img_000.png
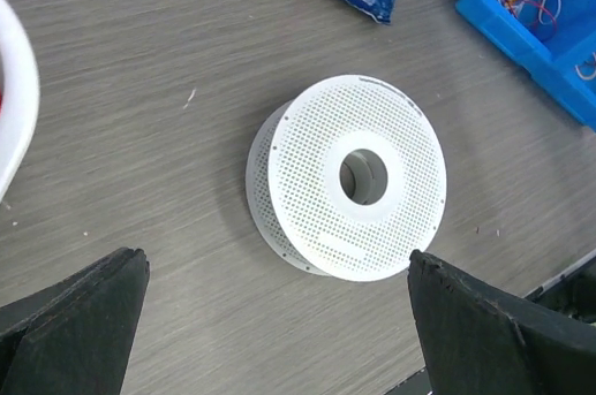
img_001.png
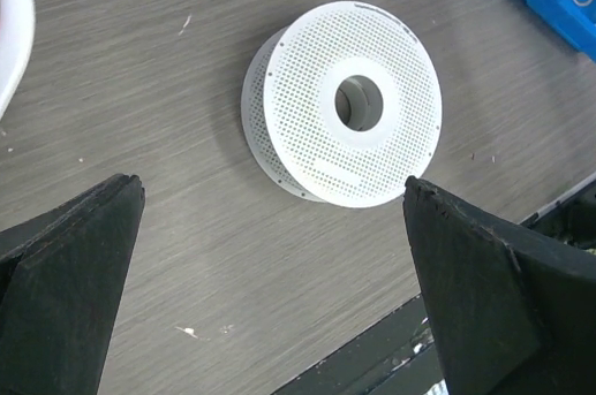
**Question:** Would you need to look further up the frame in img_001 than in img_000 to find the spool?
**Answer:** Yes.

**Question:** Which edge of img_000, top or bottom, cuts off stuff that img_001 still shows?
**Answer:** Bottom.

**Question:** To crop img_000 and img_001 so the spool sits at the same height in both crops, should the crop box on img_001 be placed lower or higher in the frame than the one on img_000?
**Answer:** Higher.

